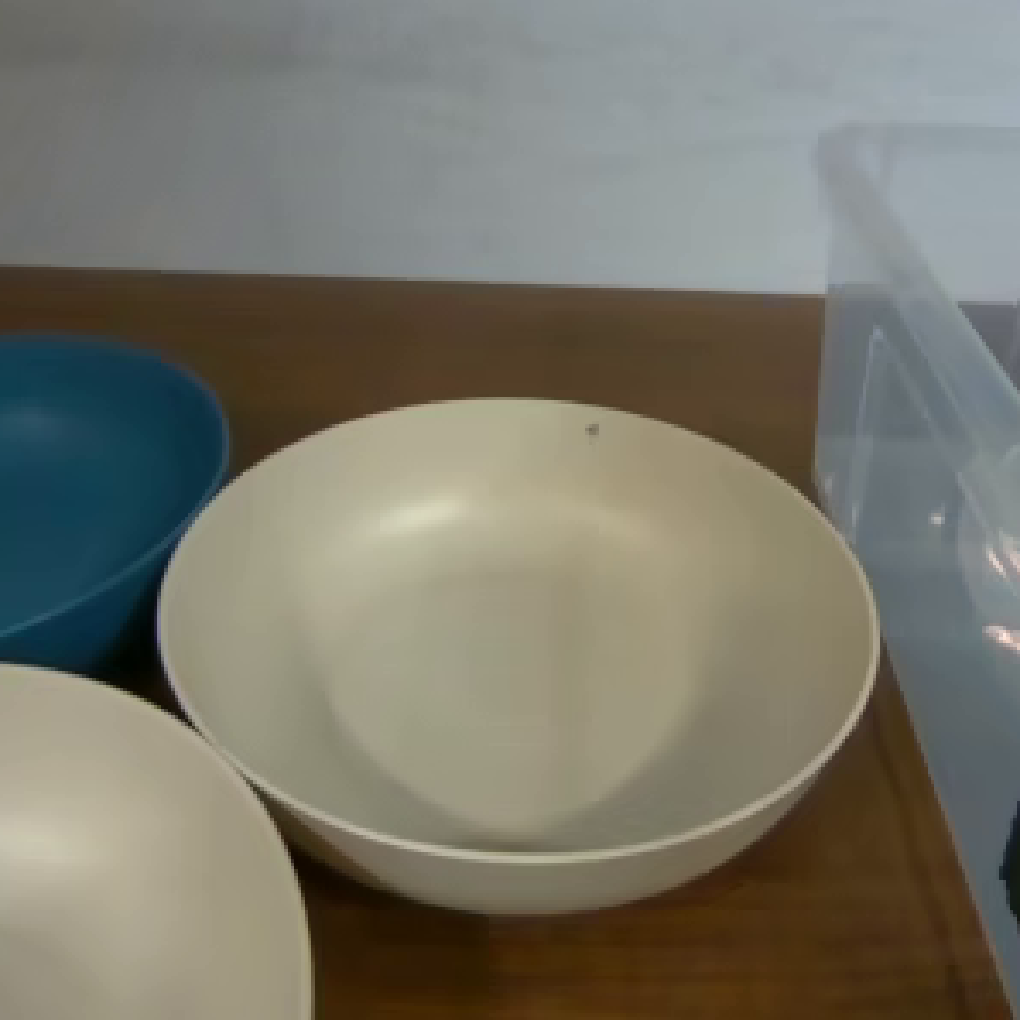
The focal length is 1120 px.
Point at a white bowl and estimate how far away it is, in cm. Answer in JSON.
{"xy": [515, 617], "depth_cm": 37.3}
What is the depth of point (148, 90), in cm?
58.7
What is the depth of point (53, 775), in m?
0.270
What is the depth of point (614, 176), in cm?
59.3
